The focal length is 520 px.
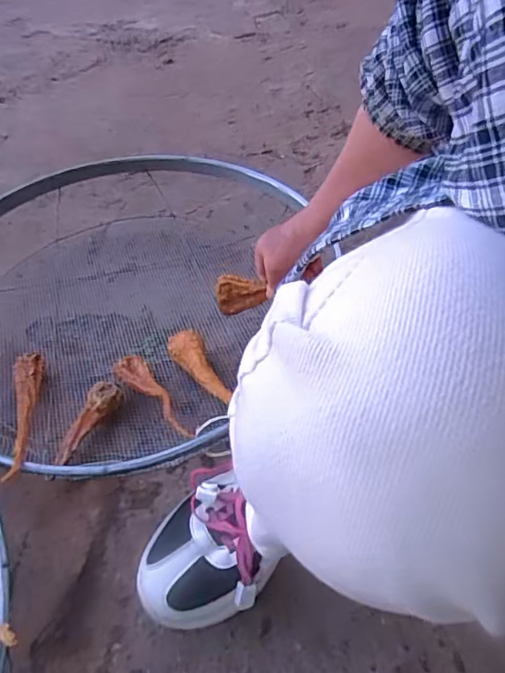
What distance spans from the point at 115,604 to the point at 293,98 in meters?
1.078

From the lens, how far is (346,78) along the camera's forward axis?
1201mm

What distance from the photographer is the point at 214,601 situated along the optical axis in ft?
1.444

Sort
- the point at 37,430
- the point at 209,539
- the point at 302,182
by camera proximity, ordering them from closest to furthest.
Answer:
the point at 209,539, the point at 37,430, the point at 302,182

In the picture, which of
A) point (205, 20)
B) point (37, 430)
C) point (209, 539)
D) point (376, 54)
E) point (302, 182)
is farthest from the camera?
point (205, 20)

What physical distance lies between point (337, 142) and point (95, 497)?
0.804 m

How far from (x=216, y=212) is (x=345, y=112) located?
46.7cm

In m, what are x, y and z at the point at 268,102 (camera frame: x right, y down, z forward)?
(0.034, -0.544, 1.152)

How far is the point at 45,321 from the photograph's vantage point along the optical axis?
698 mm

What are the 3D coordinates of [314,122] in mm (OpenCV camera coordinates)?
(134, -473, 1096)

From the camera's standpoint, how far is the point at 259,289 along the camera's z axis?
602 millimetres

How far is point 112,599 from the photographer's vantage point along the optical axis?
475mm

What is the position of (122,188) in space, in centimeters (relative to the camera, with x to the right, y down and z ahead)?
(-24.2, -27.7, 92.7)

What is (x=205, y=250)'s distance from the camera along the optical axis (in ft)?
2.597

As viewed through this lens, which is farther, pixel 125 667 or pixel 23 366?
pixel 23 366

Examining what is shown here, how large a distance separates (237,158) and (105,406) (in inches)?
24.18

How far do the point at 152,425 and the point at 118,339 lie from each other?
14.5cm

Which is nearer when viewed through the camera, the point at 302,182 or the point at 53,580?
the point at 53,580

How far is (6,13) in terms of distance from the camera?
1.719 meters

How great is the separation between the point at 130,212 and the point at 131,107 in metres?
0.410

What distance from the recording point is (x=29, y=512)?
51.9 cm

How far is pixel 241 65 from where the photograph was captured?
1295 mm

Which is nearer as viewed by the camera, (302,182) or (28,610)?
(28,610)
